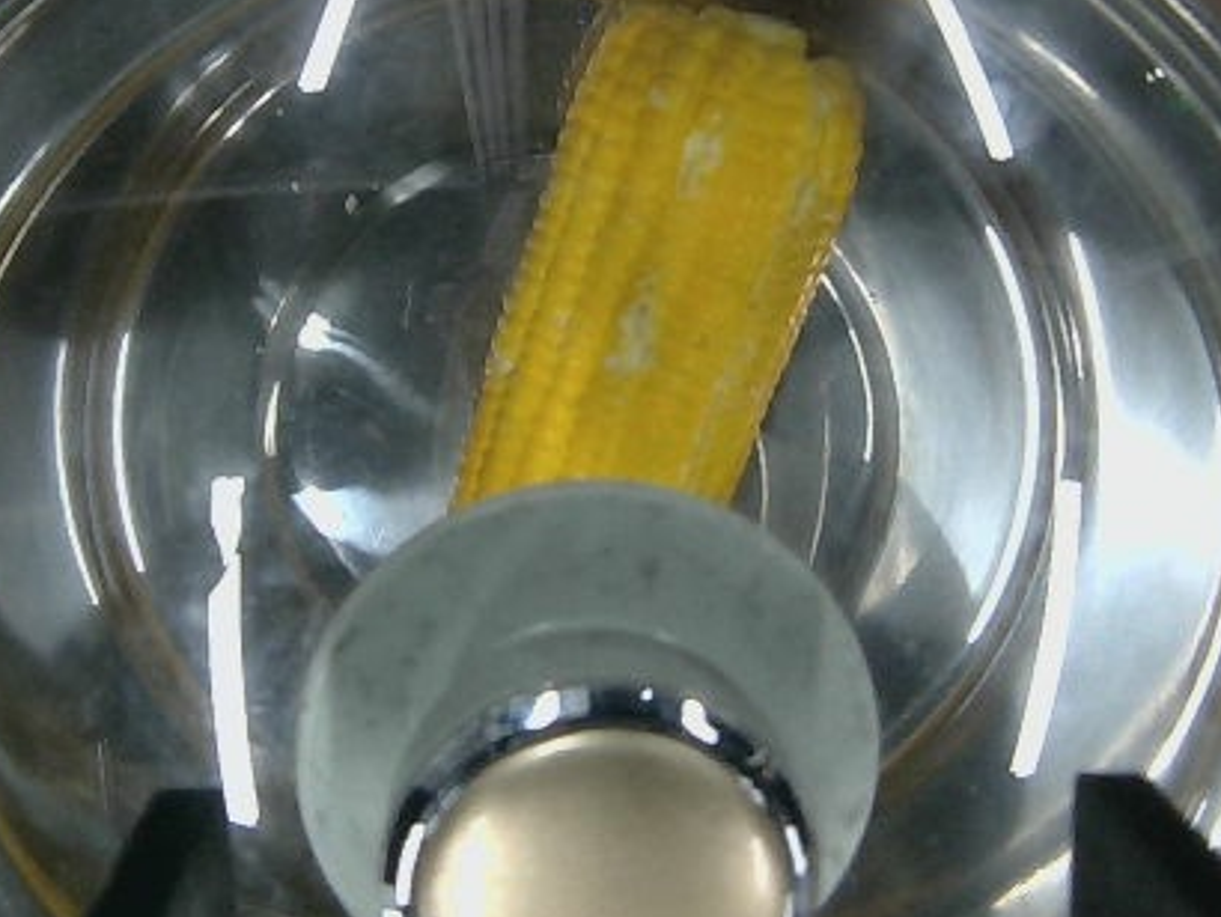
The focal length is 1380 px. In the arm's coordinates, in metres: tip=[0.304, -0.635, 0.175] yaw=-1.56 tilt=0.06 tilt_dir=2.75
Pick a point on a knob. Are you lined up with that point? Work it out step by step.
Knob: pixel (594, 864)
Spot straight below the gripper: (644, 817)
Gap right in the image ≈ -0.006 m
Gap up in the image ≈ 0.006 m, after correcting for the viewing angle (in raw pixels, the point is below the landing spot)
Image right, in the arm's axes = (cos(yaw), sin(yaw)) = (cos(-1.56), sin(-1.56)) = (0.011, -1.000)
Image up, in the arm's axes = (-sin(yaw), cos(yaw)) = (1.000, 0.011)
Move = gap right * image right + gap up * image up = -0.006 * (0.011, -1.000) + 0.006 * (1.000, 0.011) = (0.006, 0.006) m
New position = tip + move = (0.304, -0.635) + (0.006, 0.006) = (0.310, -0.629) m
Distance to move = sqrt(0.006^2 + 0.006^2) = 0.008 m
Lined up (within 0.02 m)? 0.008 < 0.02, so yes
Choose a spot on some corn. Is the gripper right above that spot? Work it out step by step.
Corn: pixel (665, 281)
Spot straight below the gripper: (644, 817)
Gap right in the image ≈ 0.008 m
Gap up in the image ≈ 0.053 m
Image right, in the arm's axes = (cos(yaw), sin(yaw)) = (cos(-1.56), sin(-1.56)) = (0.011, -1.000)
Image up, in the arm's axes = (-sin(yaw), cos(yaw)) = (1.000, 0.011)
Move = gap right * image right + gap up * image up = 0.008 * (0.011, -1.000) + 0.053 * (1.000, 0.011) = (0.053, -0.007) m
New position = tip + move = (0.304, -0.635) + (0.053, -0.007) = (0.357, -0.642) m
Distance to move = sqrt(0.053^2 + (-0.007)^2) = 0.053 m
Lined up (within 0.02 m)? 0.053 >= 0.02, so no
